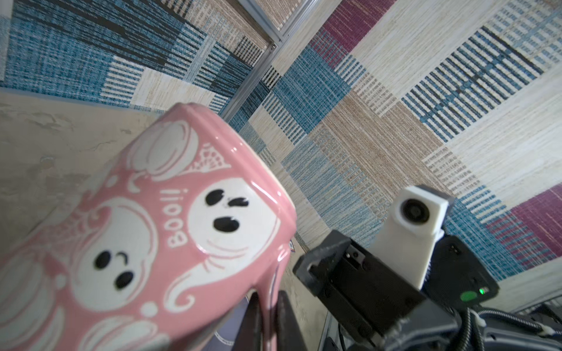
What is the depth value of the spot at (162, 164)?
A: 69 millimeters B: 556 millimeters C: 277 millimeters D: 138 millimeters
A
Tell me whether the spot at (85, 259) is closer to the camera than the spot at (246, 28).
A: Yes B: No
A
Along the viewing direction, how far away is the spot at (283, 167)?
A: 1385 millimeters B: 209 millimeters C: 393 millimeters D: 738 millimeters
D
Let me know the depth of the spot at (493, 186).
A: 2071 millimeters B: 459 millimeters C: 975 millimeters D: 216 millimeters
B
what is distance between the spot at (447, 171) and the spot at (283, 167)
A: 1464 millimeters B: 830 millimeters C: 470 millimeters
C
How far is the spot at (447, 171) from me, looking through this camera?
A: 500 millimeters B: 333 millimeters
A
Find the depth of the spot at (149, 99).
A: 278 millimeters B: 547 millimeters
B
